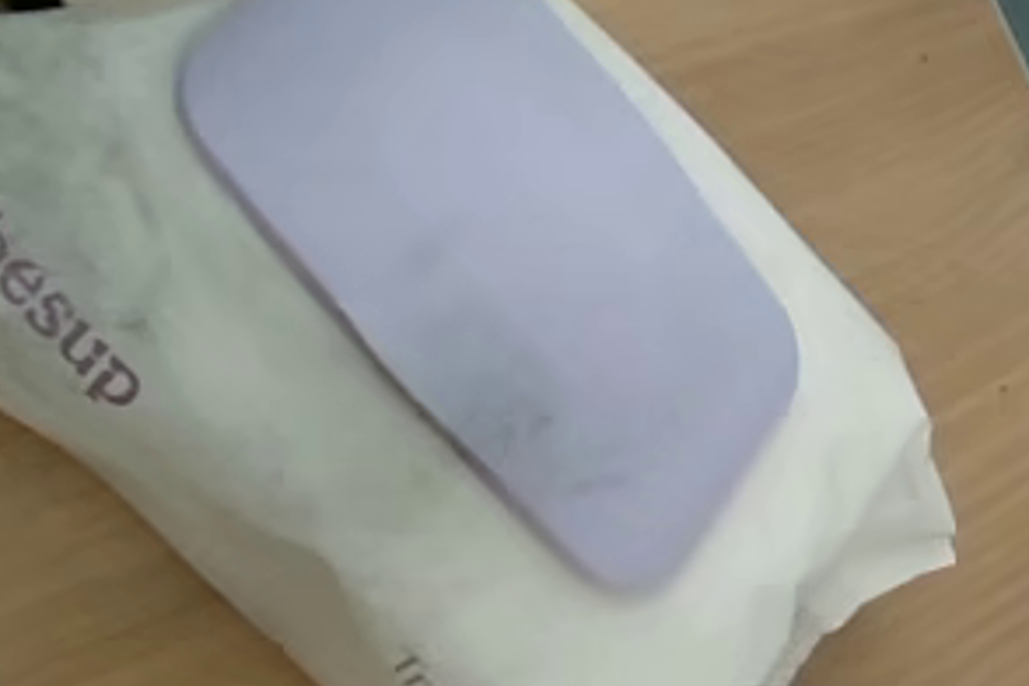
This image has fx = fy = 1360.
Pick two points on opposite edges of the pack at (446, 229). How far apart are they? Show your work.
Physical span ≈ 11.4 cm
Edge pixels: (168, 540), (615, 42)
Span in the image = sqrt((615 - 168)^2 + (540 - 42)^2) = 669 px
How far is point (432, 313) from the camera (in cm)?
20.4
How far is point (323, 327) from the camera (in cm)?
20.1
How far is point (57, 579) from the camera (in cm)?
24.6
